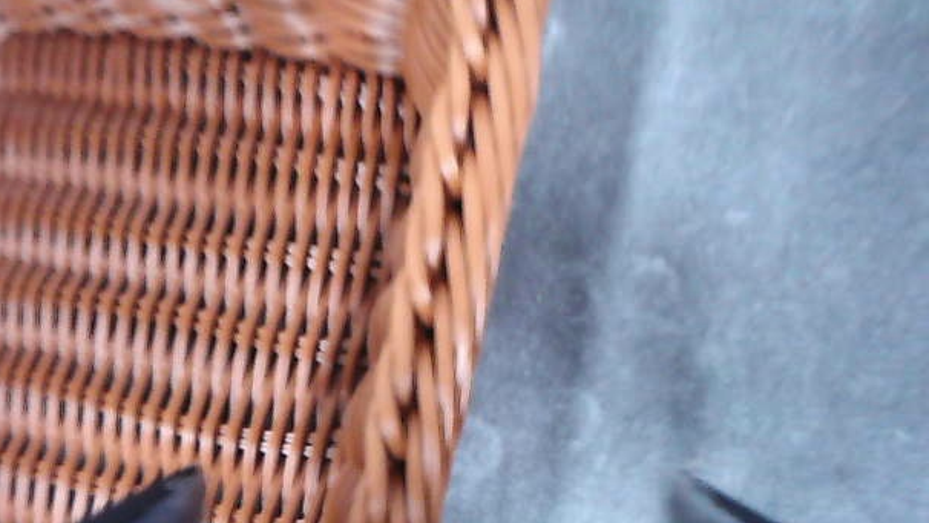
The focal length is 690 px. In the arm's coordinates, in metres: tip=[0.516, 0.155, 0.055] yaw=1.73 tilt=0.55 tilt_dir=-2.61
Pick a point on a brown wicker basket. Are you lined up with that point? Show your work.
Brown wicker basket: pixel (232, 192)
Where the gripper would land: (450, 484)
Gap right in the image ≈ -0.060 m
Gap up in the image ≈ 0.069 m
Image right, in the arm's axes = (cos(yaw), sin(yaw)) = (cos(1.73), sin(1.73)) = (-0.159, 0.987)
Image up, in the arm's axes = (-sin(yaw), cos(yaw)) = (-0.987, -0.159)
Move = gap right · image right + gap up · image up = -0.060 · (-0.159, 0.987) + 0.069 · (-0.987, -0.159) = (-0.059, -0.070) m
Goal = tip + move = (0.516, 0.155) + (-0.059, -0.070) = (0.457, 0.085) m
Length of the move = √((-0.059)² + (-0.070)²) = 0.092 m
Lined up (within 0.02 m)? 0.092 ≥ 0.02, so no
